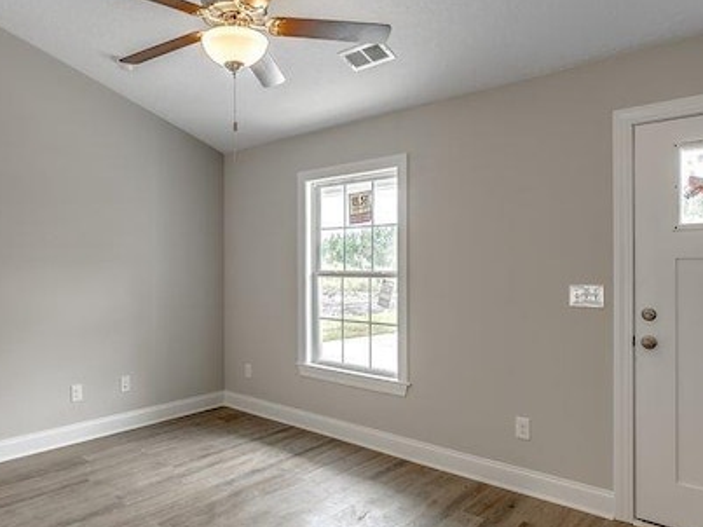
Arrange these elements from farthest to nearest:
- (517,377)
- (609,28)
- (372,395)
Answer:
(372,395) > (517,377) > (609,28)

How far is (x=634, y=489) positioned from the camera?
3.00 m

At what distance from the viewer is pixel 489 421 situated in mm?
3471

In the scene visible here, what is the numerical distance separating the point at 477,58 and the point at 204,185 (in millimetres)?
2731

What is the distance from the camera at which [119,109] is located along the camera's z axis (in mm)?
4094

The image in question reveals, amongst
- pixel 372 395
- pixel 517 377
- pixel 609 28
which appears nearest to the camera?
pixel 609 28

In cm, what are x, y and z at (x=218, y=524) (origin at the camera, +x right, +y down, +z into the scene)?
(-71, 139, 271)

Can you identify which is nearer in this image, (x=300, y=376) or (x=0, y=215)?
(x=0, y=215)

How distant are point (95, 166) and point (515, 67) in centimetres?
307

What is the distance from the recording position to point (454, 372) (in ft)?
11.9

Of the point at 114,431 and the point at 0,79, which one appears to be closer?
the point at 0,79

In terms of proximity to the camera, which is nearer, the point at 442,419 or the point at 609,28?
the point at 609,28

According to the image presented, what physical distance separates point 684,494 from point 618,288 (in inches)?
42.1

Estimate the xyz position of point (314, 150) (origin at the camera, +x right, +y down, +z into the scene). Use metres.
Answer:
(-0.32, -0.93, 4.35)

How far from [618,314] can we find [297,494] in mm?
2070

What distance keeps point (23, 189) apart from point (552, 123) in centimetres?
353

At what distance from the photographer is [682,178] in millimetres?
2915

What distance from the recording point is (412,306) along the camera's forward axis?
3.80 m

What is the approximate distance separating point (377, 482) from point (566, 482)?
1078 mm

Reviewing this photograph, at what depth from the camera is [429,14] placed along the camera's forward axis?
2.86 meters

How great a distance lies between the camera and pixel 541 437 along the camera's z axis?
3.28 meters

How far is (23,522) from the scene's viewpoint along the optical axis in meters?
2.59

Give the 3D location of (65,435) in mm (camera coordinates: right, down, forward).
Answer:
(-2182, 1312, 3725)
